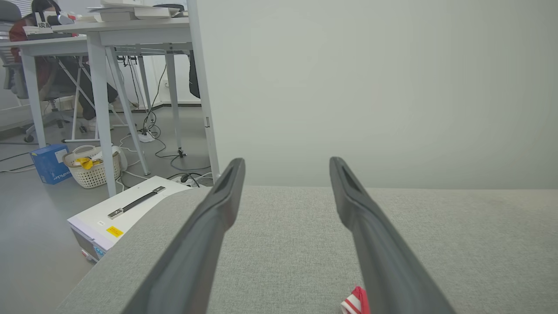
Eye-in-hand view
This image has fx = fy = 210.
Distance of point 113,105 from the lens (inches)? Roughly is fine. 75 in
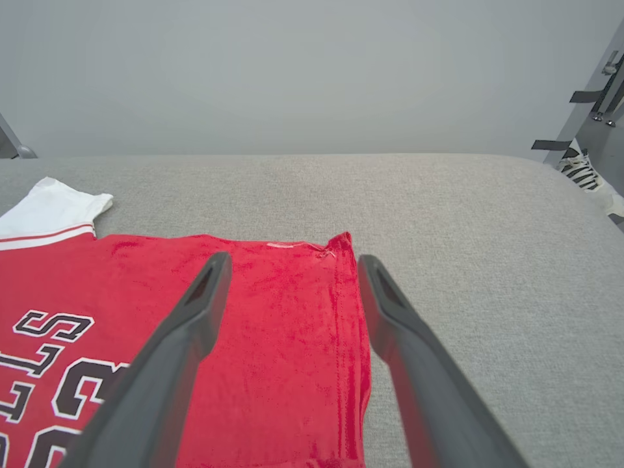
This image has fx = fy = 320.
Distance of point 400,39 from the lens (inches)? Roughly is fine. 19 in
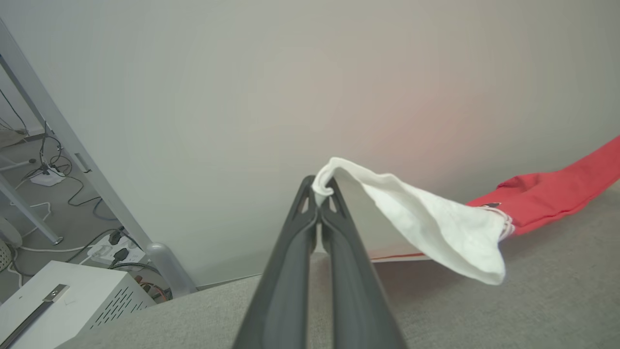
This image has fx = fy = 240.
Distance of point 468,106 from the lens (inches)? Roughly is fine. 14 in
